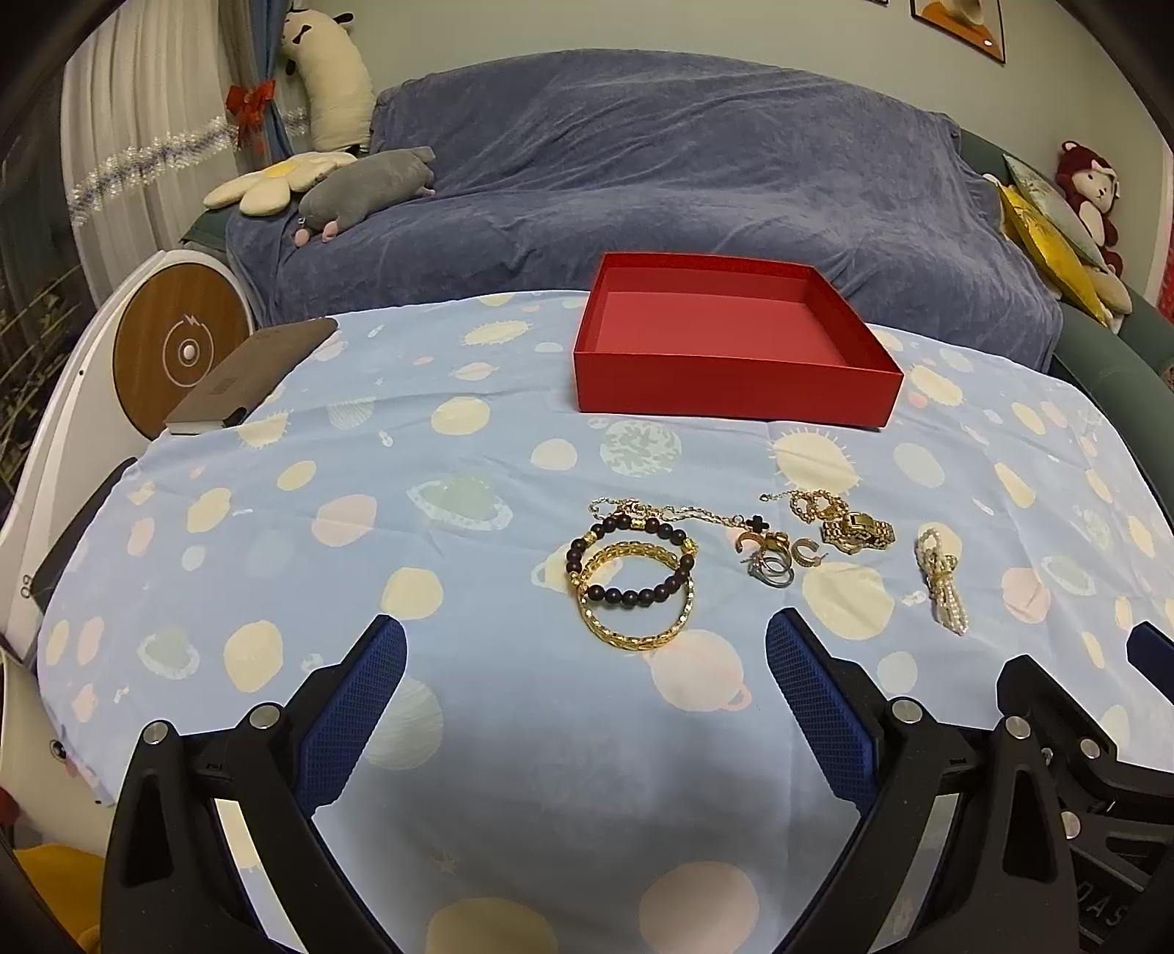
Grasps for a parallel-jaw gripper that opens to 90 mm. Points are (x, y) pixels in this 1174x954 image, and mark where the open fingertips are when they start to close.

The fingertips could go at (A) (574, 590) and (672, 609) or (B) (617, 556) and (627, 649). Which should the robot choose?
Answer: B

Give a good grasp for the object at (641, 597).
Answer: [[624, 627], [630, 575]]

